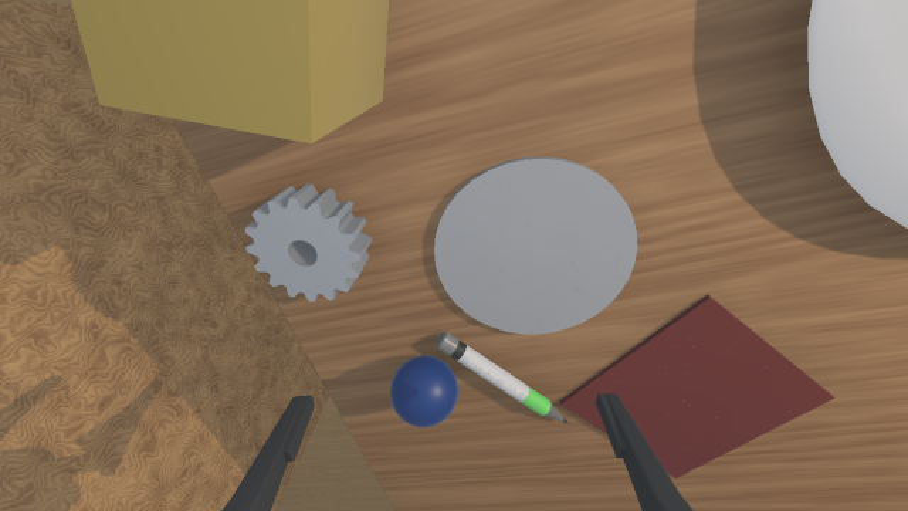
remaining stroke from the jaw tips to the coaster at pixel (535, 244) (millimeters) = 74
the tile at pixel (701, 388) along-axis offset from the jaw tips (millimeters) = 64
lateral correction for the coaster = right
